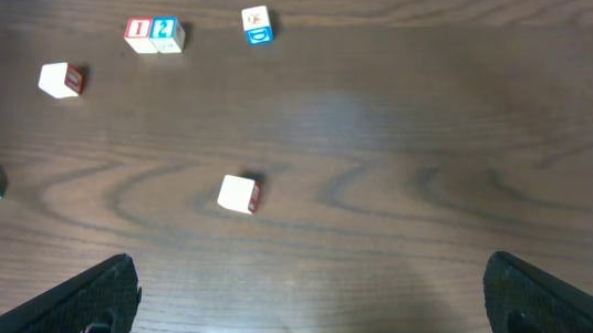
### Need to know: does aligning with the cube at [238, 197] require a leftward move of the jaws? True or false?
True.

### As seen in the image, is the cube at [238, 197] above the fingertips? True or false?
True.

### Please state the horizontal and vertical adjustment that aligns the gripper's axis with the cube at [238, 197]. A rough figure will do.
Left by 0.07 m, down by 0.12 m.

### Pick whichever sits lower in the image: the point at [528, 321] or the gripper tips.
The point at [528, 321].

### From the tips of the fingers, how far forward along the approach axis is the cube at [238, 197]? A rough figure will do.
0.23 m.

